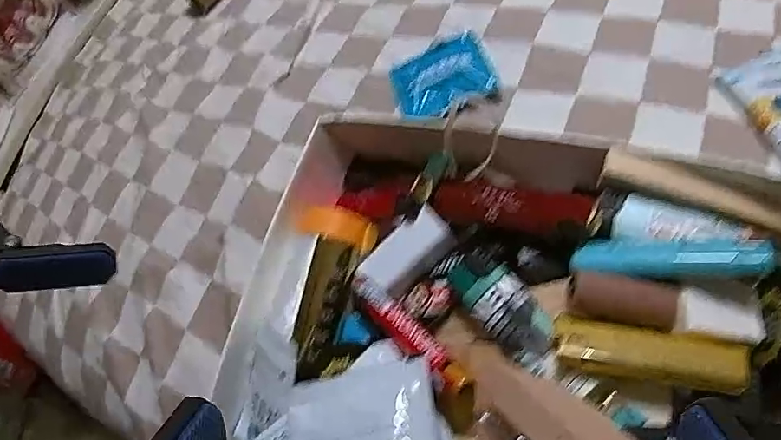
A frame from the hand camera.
Does the blue packet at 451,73 measure narrower than 2 in? (yes/no)
no
Considering only horizontal position, should the cardboard box at 547,163 be moved right or left to be centred in the frame?
left
On screen, is the cardboard box at 547,163 positioned down or up compared with the blue packet?
down
